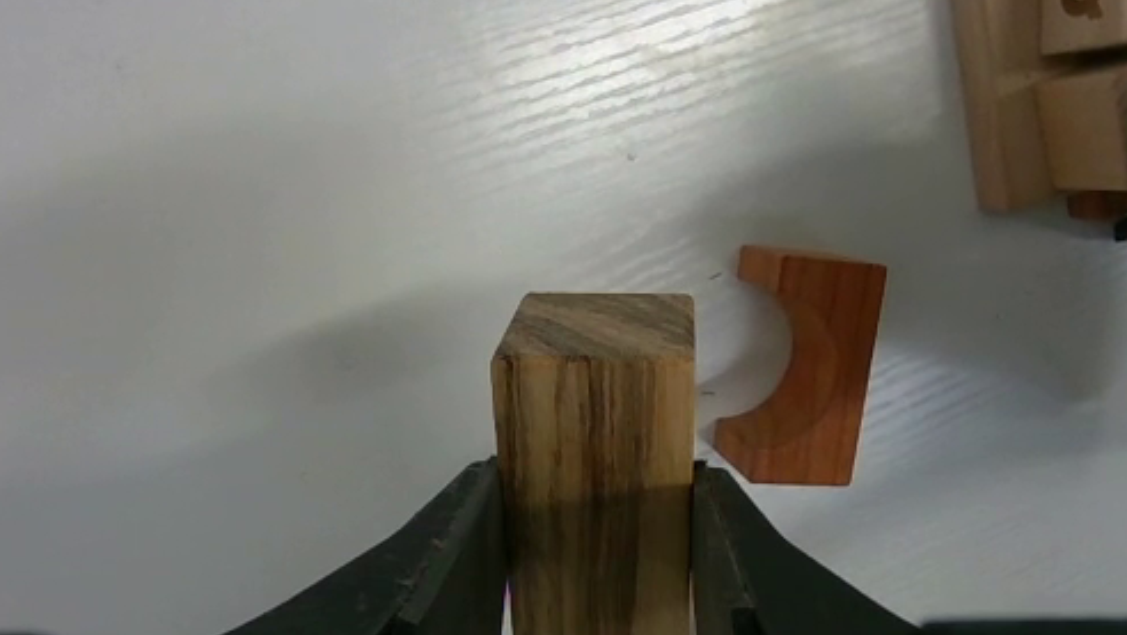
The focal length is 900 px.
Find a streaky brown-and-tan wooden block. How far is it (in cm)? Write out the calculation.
Position in the image: (596, 443)
Opposite edges: (502, 487), (690, 487)
Size in the image = 690 - 502 = 188 px
Real size ~ 2.9 cm
Depth = focal length * real size / size in the image = 900 * 2.9 / 188 = 13.9 cm
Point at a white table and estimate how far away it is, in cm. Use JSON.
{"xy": [241, 99], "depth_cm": 20.8}
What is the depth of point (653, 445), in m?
0.132
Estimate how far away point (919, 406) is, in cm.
27.3
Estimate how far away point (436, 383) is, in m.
0.235
